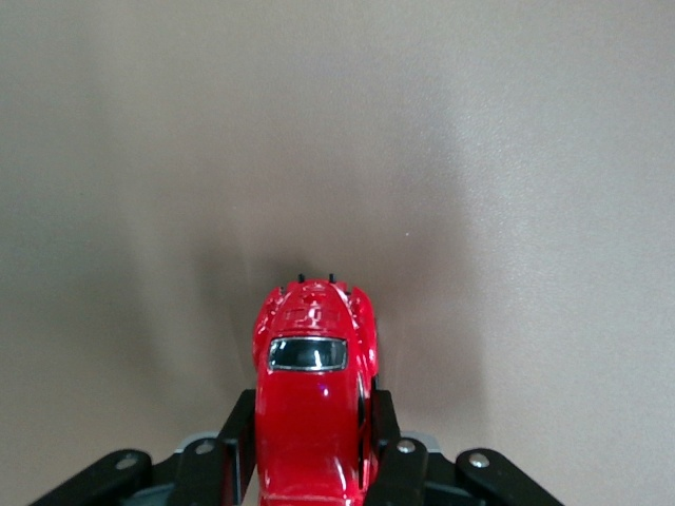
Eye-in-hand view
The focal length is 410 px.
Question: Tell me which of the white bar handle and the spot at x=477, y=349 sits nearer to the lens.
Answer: Not in this picture.

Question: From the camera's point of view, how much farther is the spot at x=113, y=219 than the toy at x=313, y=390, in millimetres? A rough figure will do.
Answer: 48 millimetres.

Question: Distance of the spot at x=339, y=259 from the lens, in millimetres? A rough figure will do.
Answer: 161 millimetres.

